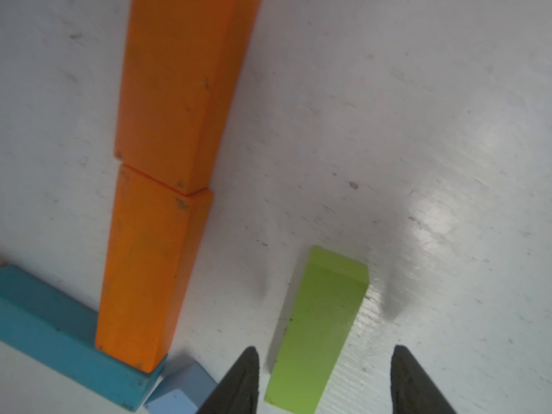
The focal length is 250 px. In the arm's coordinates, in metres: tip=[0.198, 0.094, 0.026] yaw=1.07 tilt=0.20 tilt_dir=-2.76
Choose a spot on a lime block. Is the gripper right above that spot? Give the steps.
Lime block: at (318, 336)
Where the gripper would land: (317, 346)
Offset right in the image ≈ 0.000 m
Offset up in the image ≈ 0.006 m
Image right, in the arm's axes = (cos(yaw), sin(yaw)) = (cos(1.07), sin(1.07)) = (0.480, 0.877)
Image up, in the arm's axes = (-sin(yaw), cos(yaw)) = (-0.877, 0.480)
Move = offset right × image right + offset up × image up = 0.000 × (0.480, 0.877) + 0.006 × (-0.877, 0.480) = (-0.005, 0.003) m
Goal = tip + move = (0.198, 0.094) + (-0.005, 0.003) = (0.193, 0.097) m
Distance to move = √((-0.005)² + 0.003²) = 0.006 m
Lined up (within 0.02 m)? 0.006 < 0.02, so yes
